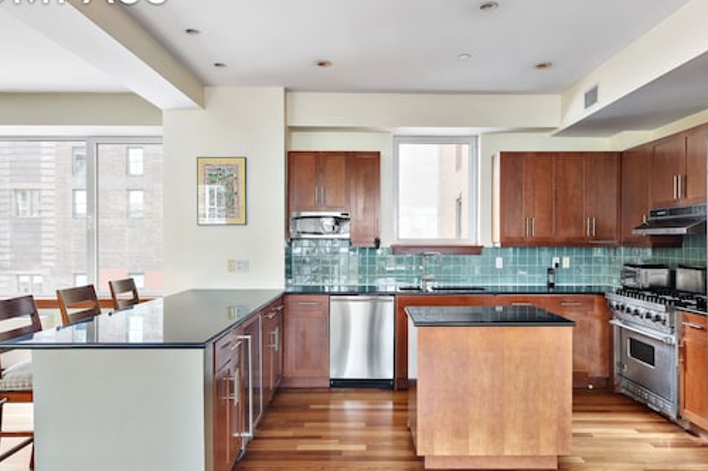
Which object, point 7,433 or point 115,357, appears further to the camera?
point 7,433

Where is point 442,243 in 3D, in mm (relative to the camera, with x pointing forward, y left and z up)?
(5313, -928, -91)

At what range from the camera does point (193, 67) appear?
4183 millimetres

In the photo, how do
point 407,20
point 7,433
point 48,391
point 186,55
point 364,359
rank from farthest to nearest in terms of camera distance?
1. point 364,359
2. point 186,55
3. point 407,20
4. point 7,433
5. point 48,391

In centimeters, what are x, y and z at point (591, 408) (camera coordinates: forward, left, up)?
(402, -191, -139)

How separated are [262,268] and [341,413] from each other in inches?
60.8

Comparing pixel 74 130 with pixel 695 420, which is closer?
pixel 695 420

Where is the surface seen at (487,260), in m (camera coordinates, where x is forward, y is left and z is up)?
(5.25, -1.39, -0.27)

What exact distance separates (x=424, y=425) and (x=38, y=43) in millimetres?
3728

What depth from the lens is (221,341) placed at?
8.44 feet

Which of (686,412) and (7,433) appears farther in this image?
(686,412)

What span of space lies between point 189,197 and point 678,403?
169 inches

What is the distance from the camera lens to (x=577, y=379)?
4574 mm

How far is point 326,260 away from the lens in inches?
208

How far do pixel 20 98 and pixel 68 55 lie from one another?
4.59ft

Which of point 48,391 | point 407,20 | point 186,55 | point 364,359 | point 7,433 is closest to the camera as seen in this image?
point 48,391

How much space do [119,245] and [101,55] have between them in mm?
2553

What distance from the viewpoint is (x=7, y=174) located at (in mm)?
5380

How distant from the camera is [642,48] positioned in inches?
136

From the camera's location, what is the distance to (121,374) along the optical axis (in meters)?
2.26

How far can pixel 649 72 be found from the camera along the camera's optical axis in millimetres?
3360

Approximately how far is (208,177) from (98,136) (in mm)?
1550

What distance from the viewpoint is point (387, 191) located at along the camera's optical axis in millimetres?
5272
